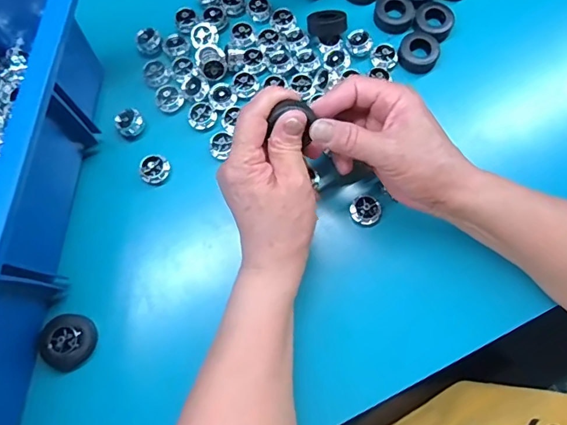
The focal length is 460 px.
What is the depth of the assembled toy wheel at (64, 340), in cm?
35.3
